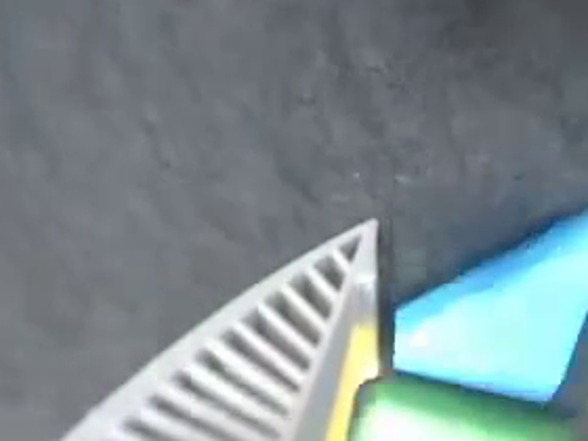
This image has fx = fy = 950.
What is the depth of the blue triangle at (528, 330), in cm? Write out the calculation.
True size ~ 2.5 cm
Opposite edges: (489, 258), (559, 387)
Size in the image = sqrt((559 - 489)**2 + (387 - 258)**2) = 147 px
Depth = focal length * true size / size in the image = 950 * 2.5 / 147 = 16.2 cm
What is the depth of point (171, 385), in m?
0.092
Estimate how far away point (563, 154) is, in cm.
15.1
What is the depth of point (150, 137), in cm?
14.9
